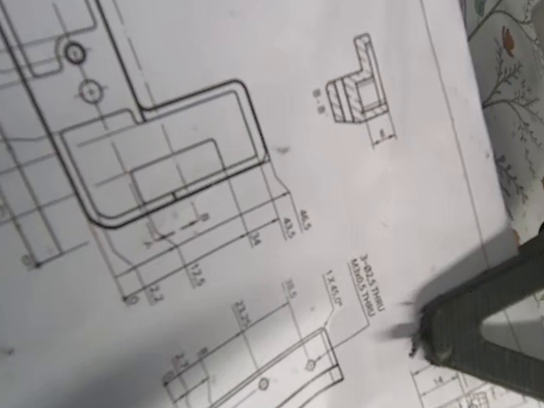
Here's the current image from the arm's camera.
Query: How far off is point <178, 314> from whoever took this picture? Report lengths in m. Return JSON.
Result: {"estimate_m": 0.121}
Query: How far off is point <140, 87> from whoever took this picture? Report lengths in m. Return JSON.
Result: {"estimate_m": 0.122}
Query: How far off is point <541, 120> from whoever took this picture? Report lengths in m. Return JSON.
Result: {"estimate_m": 0.299}
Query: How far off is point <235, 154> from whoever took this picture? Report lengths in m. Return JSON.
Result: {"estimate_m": 0.132}
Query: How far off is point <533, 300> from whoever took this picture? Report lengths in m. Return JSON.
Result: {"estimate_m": 0.151}
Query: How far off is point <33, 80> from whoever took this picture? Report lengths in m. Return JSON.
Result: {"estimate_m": 0.112}
